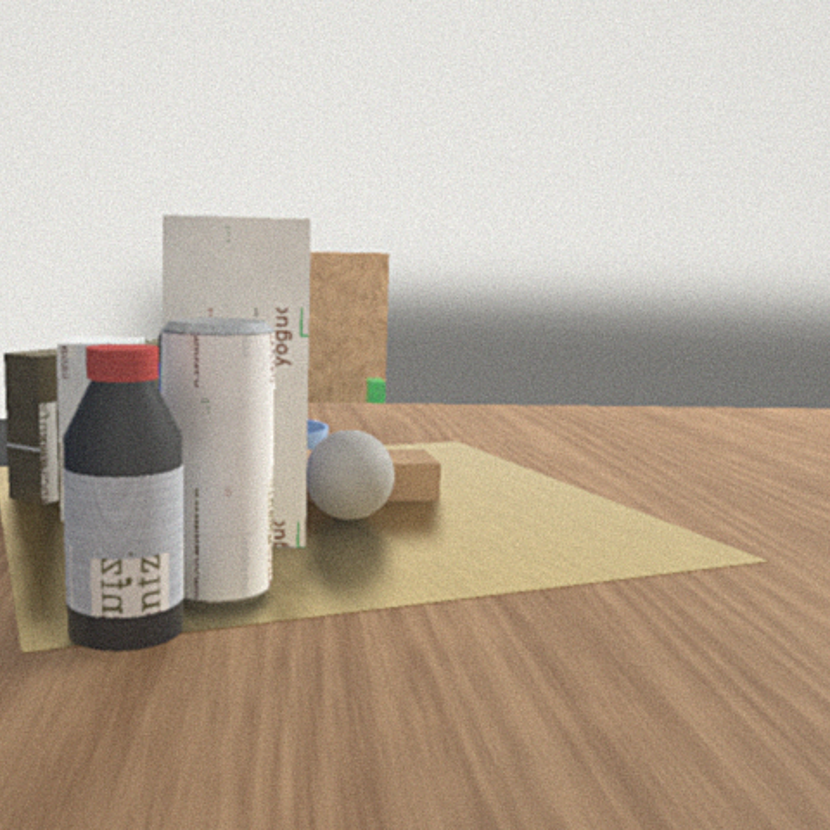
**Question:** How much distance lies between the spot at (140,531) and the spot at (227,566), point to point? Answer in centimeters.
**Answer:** 6.3

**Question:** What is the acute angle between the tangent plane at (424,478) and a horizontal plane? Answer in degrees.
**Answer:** 90

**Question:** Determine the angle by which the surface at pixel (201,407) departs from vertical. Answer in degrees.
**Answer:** 0

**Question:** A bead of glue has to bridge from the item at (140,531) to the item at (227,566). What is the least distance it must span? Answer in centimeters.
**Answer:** 0.9

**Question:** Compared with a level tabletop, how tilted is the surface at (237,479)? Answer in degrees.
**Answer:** 90

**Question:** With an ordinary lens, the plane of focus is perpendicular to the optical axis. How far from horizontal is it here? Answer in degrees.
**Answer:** 81

